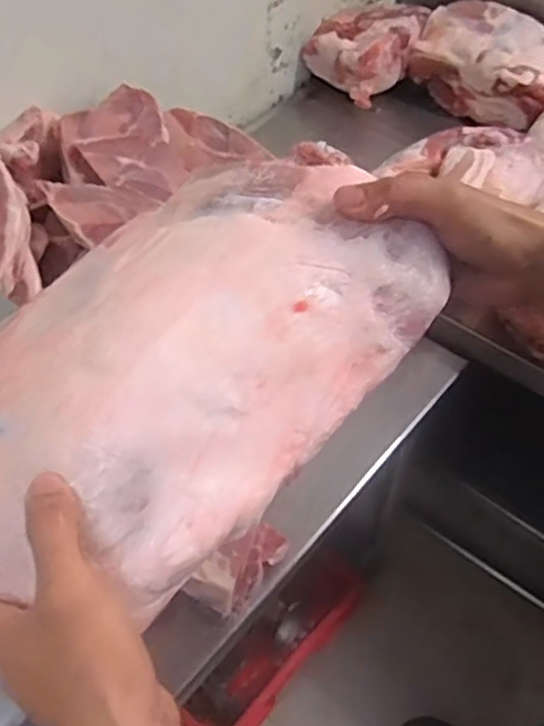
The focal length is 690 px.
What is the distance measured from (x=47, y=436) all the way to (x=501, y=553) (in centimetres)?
156.0

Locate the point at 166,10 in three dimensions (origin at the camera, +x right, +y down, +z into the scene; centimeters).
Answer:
(-18.2, -60.4, 119.4)

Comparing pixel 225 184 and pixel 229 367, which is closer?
pixel 229 367

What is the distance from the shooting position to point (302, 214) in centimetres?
37.8

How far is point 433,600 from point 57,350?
1454 mm

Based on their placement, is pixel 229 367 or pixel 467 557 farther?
pixel 467 557

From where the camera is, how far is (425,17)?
4.579 ft

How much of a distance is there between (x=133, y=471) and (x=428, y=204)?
0.208m

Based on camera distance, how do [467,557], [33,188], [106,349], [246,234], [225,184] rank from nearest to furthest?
1. [106,349]
2. [246,234]
3. [225,184]
4. [33,188]
5. [467,557]

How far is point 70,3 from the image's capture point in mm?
1147

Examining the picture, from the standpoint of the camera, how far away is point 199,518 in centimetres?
32.8

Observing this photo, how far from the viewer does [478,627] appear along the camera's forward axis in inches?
62.33

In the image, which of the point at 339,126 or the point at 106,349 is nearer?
the point at 106,349

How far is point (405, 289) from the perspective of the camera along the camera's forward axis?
382mm

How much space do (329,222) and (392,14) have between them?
3.952ft

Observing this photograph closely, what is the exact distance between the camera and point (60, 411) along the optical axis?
12.72 inches

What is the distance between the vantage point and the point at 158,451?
1.057 feet

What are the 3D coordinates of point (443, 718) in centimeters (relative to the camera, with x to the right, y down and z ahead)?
(36.9, 77.0, 150.1)

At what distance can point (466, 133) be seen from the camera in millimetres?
1066

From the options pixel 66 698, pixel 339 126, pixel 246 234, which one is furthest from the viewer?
pixel 339 126

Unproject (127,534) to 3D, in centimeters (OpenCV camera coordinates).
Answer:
(-6.7, 8.0, 31.9)

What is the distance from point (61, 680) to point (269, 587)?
54.1cm

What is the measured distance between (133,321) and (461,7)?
1288 millimetres
